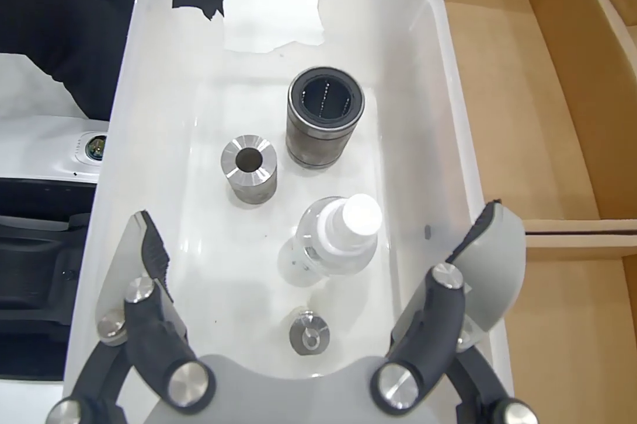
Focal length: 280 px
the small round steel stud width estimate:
24 millimeters
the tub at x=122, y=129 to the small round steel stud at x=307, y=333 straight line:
153 millimeters
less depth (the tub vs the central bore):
the tub
